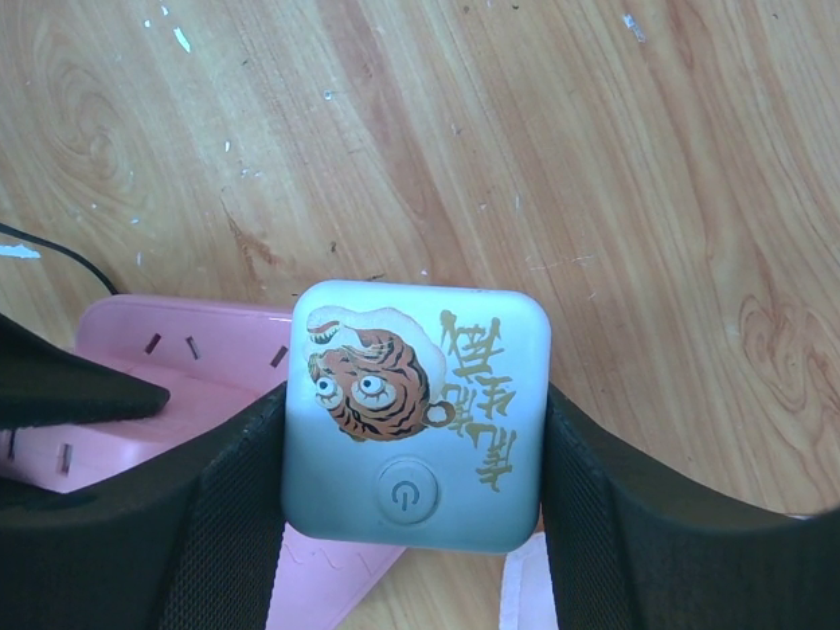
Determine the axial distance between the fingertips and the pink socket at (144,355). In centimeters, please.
3.2 cm
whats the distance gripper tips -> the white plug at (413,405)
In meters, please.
0.028 m
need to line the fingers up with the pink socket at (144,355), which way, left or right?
left
